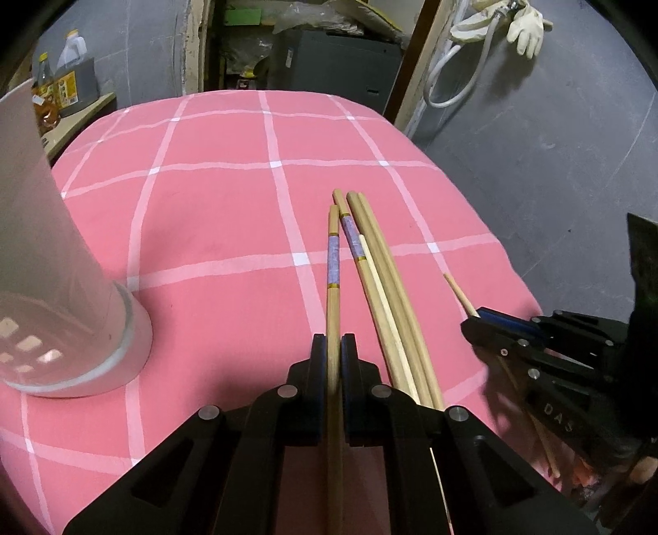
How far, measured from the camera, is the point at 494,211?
0.634m

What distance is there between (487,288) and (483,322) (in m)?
0.051

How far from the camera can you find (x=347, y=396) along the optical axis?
0.078m

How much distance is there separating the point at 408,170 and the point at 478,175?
61.3cm

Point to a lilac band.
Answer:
[333,264]

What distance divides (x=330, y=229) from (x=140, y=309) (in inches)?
5.00

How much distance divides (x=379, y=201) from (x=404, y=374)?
13.7cm

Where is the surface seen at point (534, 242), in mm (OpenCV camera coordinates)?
(558, -96, 518)

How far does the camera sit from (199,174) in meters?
0.168

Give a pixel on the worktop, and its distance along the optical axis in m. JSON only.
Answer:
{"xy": [214, 214], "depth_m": 0.153}

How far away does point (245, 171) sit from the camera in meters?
0.183

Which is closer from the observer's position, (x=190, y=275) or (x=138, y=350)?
(x=138, y=350)

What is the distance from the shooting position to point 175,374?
0.100 m

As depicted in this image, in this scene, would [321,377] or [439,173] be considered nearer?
[321,377]

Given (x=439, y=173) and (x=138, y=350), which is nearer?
(x=138, y=350)

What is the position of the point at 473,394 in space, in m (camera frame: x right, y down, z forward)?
(0.086, 0.070, 0.122)

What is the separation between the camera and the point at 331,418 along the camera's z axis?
10.3 centimetres

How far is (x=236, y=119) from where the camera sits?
22.1 centimetres

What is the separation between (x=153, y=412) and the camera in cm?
8.5
